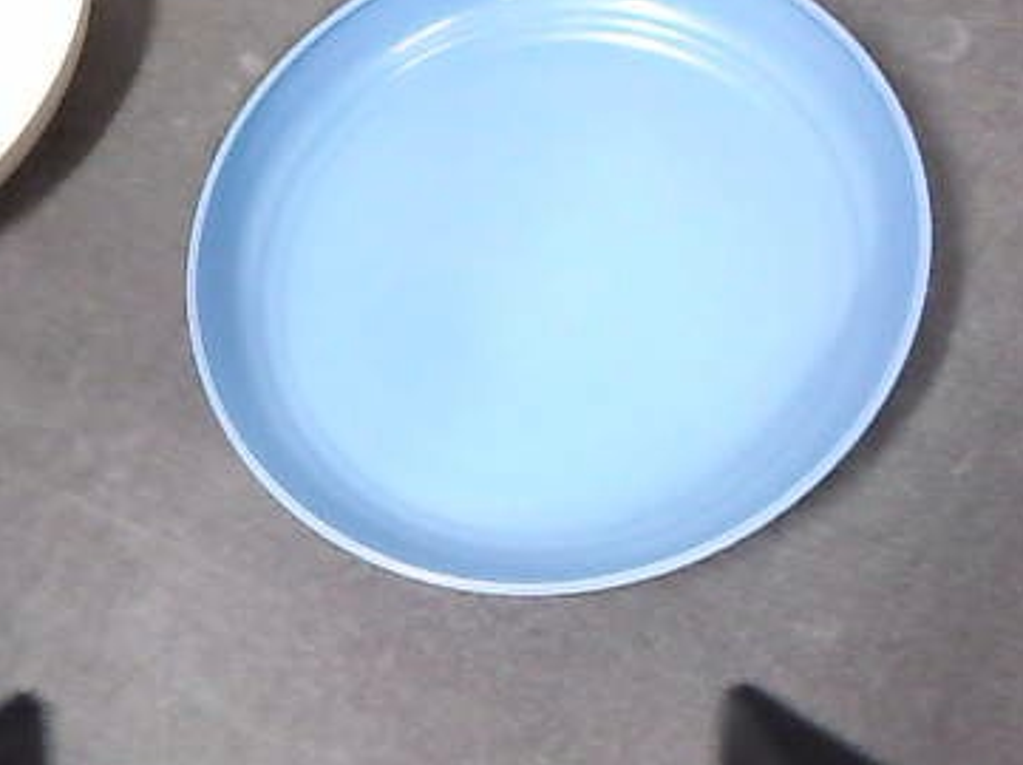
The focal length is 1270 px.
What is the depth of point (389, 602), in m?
0.35
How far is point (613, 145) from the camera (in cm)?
37.7
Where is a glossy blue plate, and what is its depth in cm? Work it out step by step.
Position in the image: (562, 259)
Edges: (188, 262), (930, 262)
Size in pixels = 930 - 188 = 742 px
True size ~ 19.9 cm
Distance = focal length * true size / size in pixels = 1270 * 19.9 / 742 = 34.1 cm
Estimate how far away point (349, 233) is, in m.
0.38
